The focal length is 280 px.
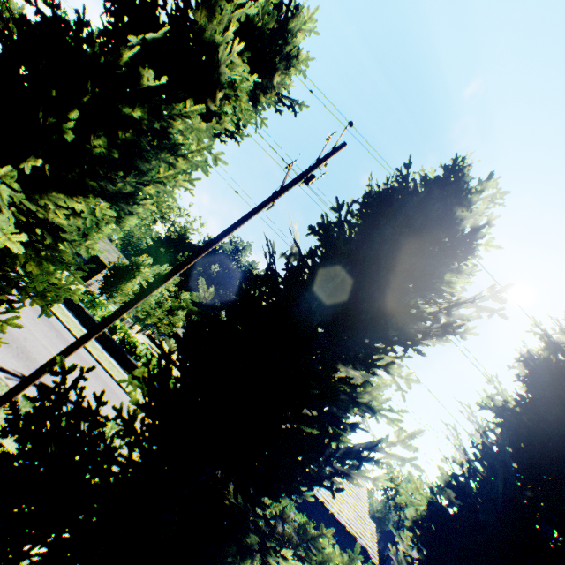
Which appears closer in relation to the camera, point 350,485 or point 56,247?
point 56,247

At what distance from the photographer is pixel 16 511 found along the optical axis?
2637 mm

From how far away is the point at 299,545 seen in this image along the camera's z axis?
3564 mm

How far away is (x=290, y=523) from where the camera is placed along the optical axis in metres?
3.70

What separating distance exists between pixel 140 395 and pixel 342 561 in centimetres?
1683

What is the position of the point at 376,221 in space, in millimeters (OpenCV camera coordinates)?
(1843, -1203, 5539)

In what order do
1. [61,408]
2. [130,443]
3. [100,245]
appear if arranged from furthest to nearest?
[100,245], [130,443], [61,408]

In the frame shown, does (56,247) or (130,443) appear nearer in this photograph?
(56,247)

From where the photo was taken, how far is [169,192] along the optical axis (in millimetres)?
4918

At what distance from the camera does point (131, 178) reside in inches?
190

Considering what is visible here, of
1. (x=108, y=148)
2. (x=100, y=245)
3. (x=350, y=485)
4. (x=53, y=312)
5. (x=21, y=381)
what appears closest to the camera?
(x=108, y=148)

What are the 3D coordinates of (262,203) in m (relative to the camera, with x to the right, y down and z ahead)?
(-0.58, -2.29, 8.19)

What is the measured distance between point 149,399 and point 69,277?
7.06 ft

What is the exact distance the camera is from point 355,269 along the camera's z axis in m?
4.71

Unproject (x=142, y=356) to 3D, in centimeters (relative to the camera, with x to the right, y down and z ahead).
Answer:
(-995, 524, 2009)

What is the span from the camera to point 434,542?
5.05 metres

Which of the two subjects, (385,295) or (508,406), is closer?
(385,295)

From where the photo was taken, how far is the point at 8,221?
11.7 ft

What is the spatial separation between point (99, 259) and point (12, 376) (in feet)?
98.9

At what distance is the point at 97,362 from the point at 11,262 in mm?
13312

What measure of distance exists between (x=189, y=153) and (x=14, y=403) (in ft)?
13.7

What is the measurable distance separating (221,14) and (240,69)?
2.66 ft

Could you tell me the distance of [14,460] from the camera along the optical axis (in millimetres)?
2756
